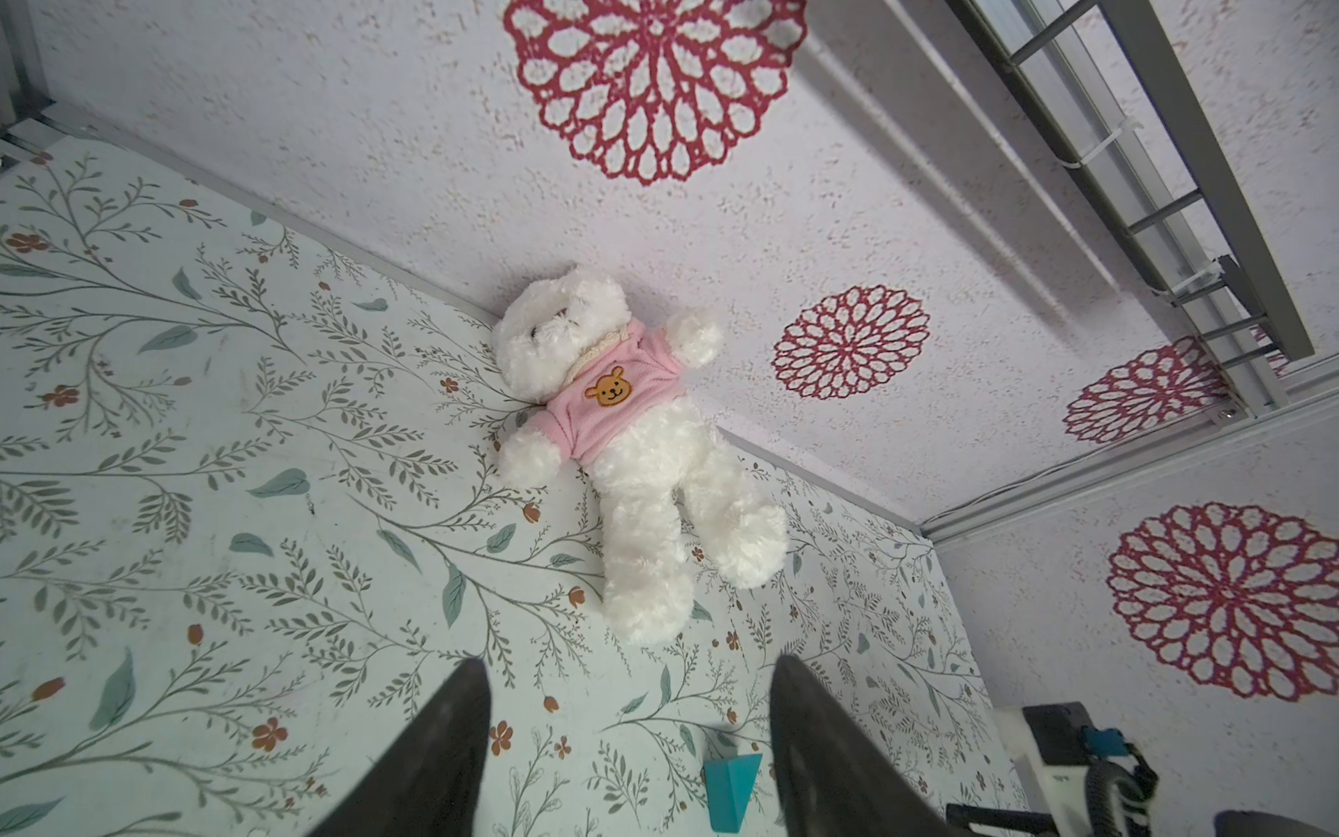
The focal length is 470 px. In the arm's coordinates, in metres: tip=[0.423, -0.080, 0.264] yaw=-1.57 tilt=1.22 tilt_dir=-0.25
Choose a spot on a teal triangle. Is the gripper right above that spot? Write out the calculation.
Teal triangle: pixel (732, 774)
Going straight down, the gripper lands at: (382, 764)
Error right in the image: about 0.246 m
Error up in the image: about 0.001 m
Image right, in the arm's axes = (cos(yaw), sin(yaw)) = (cos(-1.57), sin(-1.57)) = (0.001, -1.000)
Image up, in the arm's axes = (-sin(yaw), cos(yaw)) = (1.000, 0.001)
Move = error right * image right + error up * image up = 0.246 * (0.001, -1.000) + 0.001 * (1.000, 0.001) = (0.001, -0.246) m
Target = tip + move = (0.423, -0.080) + (0.001, -0.246) = (0.424, -0.326) m
Length of the move = sqrt(0.001^2 + (-0.246)^2) = 0.246 m
Lined up (within 0.02 m)? 0.246 >= 0.02, so no
